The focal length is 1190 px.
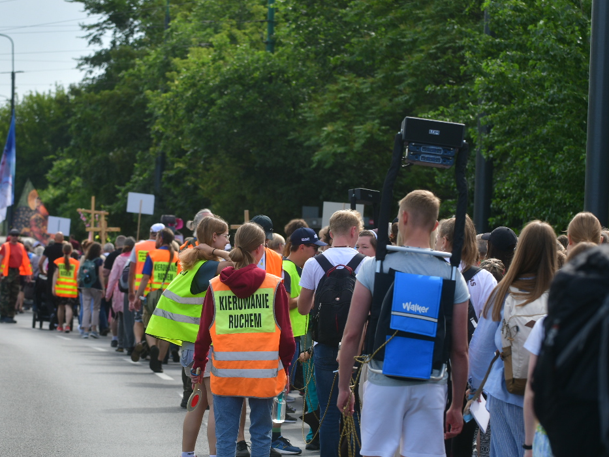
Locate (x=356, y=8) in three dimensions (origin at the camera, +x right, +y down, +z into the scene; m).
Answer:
(1.32, -5.64, 30.93)

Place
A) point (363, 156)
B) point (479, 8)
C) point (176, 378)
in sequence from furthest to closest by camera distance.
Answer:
point (363, 156), point (479, 8), point (176, 378)

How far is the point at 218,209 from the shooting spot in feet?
125

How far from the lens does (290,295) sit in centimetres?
1005

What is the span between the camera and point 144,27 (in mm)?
57878

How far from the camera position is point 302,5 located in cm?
3386

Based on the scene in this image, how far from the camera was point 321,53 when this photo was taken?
33.0 meters

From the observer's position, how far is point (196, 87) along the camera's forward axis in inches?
1447

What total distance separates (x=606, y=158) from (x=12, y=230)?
117ft

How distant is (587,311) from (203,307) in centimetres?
492

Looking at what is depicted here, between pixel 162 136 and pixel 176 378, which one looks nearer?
pixel 176 378

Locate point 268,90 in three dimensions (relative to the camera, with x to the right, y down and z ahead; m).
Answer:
(-1.04, -4.00, 34.78)

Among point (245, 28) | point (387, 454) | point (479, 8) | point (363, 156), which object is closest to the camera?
point (387, 454)

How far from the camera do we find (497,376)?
20.2ft

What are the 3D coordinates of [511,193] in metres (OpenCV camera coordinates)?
(3.09, -0.52, 17.91)

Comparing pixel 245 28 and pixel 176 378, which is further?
pixel 245 28

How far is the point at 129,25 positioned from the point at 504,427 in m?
54.3

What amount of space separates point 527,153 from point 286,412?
19.1 ft

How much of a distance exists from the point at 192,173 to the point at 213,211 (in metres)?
5.86

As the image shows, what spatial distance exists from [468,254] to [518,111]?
10.0 meters

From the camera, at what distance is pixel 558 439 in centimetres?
335

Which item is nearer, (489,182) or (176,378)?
(176,378)

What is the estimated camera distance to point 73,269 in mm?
25124
